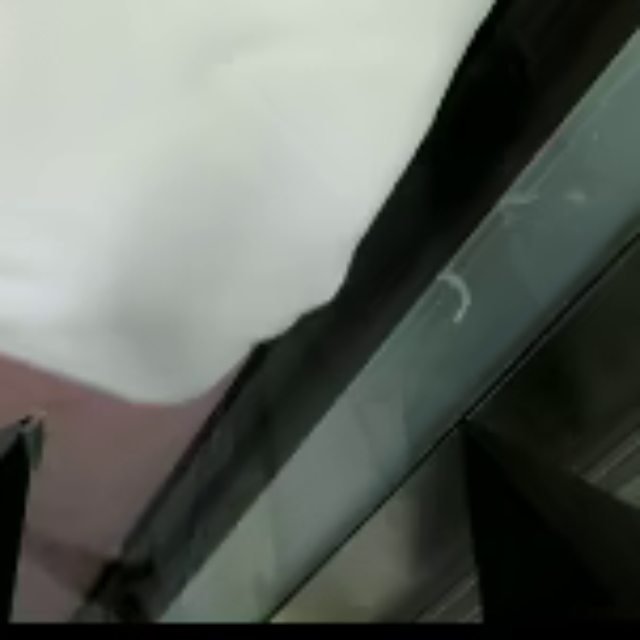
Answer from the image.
Between the point at (129, 489) and the point at (531, 485), the lens is nearest to the point at (531, 485).
Between the point at (27, 587) and the point at (205, 146), the lens is nearest to the point at (205, 146).
Between the point at (476, 468) and the point at (171, 493), the lens is nearest to the point at (476, 468).
The camera is separated from the point at (91, 476) by 423 millimetres.
A string stretched from the point at (91, 476) to the point at (27, 587) would measure 92 millimetres.
As the crow flies, the point at (129, 489) to the point at (531, 485) is 292 millimetres.
